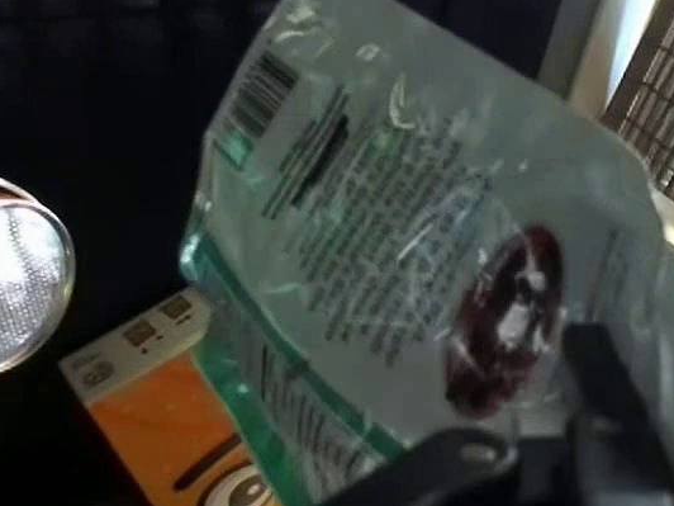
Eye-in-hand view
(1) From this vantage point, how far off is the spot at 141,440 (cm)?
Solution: 62.2cm
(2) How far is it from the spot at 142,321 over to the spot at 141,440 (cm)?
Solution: 7.8cm
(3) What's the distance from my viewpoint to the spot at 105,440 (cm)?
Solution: 61.2cm
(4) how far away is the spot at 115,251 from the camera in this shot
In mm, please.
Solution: 604mm
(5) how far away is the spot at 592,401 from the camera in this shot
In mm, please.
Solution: 132mm
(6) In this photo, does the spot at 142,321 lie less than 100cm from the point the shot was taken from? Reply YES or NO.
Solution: YES
